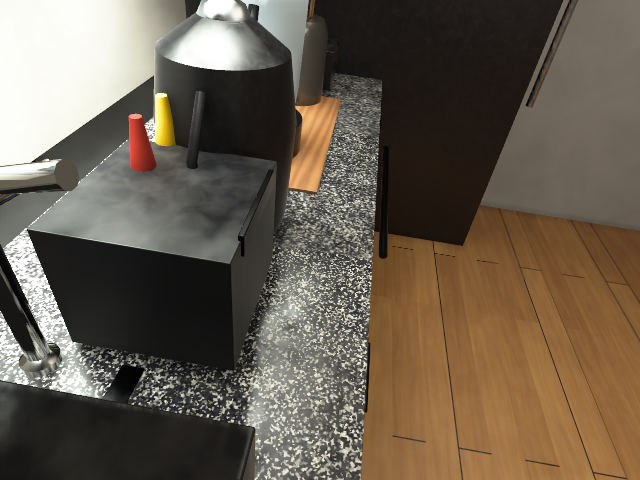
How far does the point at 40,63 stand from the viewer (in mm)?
1164

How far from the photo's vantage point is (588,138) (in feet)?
8.857

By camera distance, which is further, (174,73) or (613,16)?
(613,16)

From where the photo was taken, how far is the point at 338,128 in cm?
158.5

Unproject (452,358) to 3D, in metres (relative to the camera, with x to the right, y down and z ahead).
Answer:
(0.621, 0.555, 1.996)

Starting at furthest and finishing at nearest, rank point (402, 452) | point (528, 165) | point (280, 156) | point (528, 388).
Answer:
point (528, 165) → point (528, 388) → point (402, 452) → point (280, 156)

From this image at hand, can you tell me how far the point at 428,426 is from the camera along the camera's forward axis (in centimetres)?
171.9

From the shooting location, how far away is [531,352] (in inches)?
81.69

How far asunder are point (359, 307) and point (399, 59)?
157.8 centimetres

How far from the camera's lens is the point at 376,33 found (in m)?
2.006

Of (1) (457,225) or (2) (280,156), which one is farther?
(1) (457,225)

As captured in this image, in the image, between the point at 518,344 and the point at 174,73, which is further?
the point at 518,344

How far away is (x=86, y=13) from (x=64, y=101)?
28.9cm

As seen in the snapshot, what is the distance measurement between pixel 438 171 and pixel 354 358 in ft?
5.962

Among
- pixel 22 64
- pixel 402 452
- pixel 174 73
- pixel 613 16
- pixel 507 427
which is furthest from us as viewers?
pixel 613 16

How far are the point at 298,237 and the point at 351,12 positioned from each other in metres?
1.399

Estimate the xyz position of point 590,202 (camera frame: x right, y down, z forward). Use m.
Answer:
(1.884, -0.261, 2.967)

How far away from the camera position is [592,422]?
1.812 meters

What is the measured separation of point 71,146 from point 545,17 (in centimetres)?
200.0

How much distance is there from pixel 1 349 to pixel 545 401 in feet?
6.497

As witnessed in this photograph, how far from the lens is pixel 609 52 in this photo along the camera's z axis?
239.3 centimetres

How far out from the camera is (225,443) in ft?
0.992

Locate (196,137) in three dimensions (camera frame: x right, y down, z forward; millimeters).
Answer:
(-216, -180, 746)
